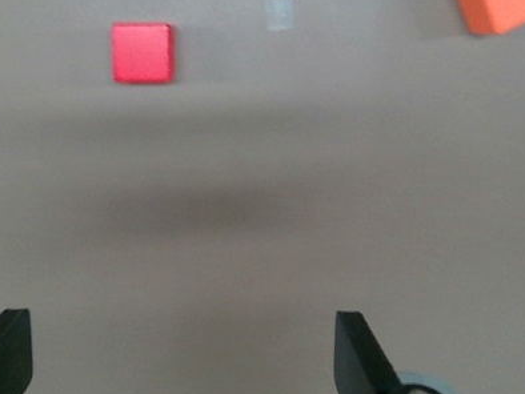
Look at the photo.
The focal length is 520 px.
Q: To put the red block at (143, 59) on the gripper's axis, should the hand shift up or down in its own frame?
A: up
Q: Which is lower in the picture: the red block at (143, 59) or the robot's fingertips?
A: the robot's fingertips
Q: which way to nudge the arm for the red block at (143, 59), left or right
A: left
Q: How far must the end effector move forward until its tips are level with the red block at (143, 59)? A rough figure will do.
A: around 28cm
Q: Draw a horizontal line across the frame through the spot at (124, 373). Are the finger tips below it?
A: no
